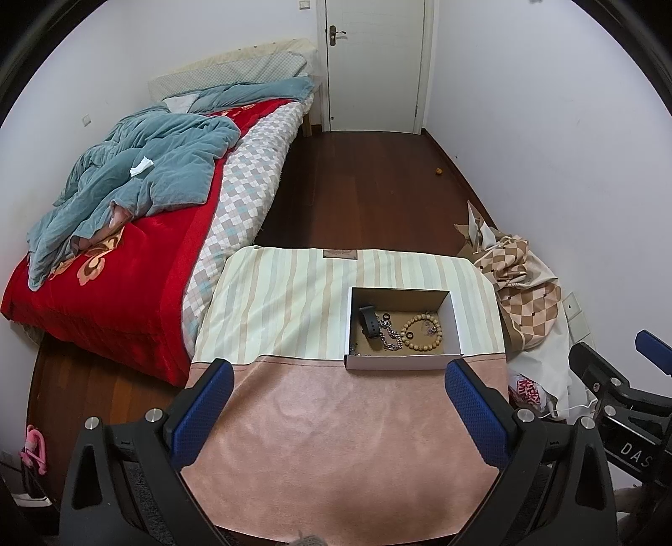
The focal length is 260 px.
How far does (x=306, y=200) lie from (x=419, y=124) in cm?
151.4

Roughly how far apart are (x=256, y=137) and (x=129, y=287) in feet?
2.630

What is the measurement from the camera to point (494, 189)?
3.761ft

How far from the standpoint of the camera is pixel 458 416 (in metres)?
0.354

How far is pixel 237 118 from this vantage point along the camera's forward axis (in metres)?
1.125

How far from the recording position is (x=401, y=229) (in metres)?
1.268

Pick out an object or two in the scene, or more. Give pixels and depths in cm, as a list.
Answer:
- cloth-covered table (336, 441): 34.2 cm

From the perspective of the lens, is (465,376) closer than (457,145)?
Yes

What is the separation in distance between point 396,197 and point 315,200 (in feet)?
1.549

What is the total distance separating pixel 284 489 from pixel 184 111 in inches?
89.96

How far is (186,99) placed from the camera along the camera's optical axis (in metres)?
1.422

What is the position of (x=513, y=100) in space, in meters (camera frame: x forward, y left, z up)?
(0.766, -0.833, 0.879)

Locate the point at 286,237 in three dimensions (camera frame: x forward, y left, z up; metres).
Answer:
(1.235, 0.253, 0.236)

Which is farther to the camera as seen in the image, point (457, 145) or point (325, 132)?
point (325, 132)

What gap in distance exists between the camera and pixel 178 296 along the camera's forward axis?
0.442 metres

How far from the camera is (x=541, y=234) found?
81.7 cm

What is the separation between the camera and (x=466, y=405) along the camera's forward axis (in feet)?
0.289

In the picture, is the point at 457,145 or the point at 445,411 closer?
the point at 445,411
